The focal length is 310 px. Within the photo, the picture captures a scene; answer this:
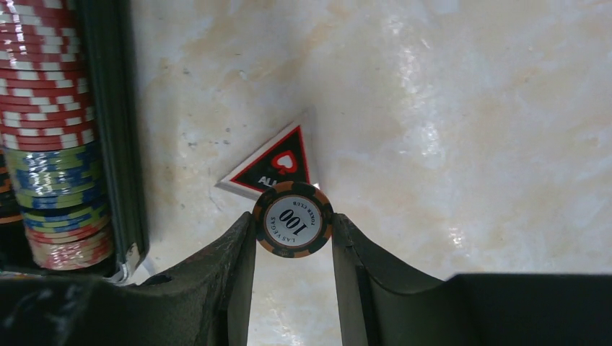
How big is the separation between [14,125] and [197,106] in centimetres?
7.8

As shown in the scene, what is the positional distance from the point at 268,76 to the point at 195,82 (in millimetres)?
40

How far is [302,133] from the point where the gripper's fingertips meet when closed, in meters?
0.050

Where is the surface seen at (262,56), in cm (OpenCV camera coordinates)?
(-2.3, -6.1, 16.0)

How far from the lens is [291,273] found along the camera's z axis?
0.219 meters

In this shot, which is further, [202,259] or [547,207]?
[547,207]

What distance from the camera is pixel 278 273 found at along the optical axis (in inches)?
8.64

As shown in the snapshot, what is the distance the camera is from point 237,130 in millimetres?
177

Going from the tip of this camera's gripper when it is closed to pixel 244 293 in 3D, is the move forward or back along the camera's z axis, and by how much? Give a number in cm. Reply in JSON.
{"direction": "back", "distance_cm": 4.9}

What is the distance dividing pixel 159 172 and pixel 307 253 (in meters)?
0.106

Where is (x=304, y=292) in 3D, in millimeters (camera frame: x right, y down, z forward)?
(-1, 85, 225)

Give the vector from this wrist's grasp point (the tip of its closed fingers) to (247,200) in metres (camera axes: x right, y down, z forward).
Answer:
(-0.033, -0.005, 0.047)

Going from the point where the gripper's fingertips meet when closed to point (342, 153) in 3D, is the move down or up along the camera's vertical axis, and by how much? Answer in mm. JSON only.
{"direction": "up", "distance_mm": 33}

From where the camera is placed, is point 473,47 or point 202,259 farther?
point 473,47

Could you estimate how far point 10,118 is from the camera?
13.0cm

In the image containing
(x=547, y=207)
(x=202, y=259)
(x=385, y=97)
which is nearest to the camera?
(x=202, y=259)

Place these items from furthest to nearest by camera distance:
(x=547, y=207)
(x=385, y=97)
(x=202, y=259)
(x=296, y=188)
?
(x=547, y=207) → (x=385, y=97) → (x=296, y=188) → (x=202, y=259)

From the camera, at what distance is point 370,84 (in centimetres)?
16.4

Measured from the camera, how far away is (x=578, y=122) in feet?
0.543

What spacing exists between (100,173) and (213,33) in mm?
93

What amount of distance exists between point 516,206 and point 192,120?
19.9 cm

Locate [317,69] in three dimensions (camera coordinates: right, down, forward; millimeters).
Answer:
(6, -55, 162)

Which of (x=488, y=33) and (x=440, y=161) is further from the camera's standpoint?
(x=440, y=161)

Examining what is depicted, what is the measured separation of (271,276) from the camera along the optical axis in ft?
0.724

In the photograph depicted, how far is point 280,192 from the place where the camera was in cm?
14.4

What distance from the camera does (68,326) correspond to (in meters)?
0.030

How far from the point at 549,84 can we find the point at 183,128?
0.198 m
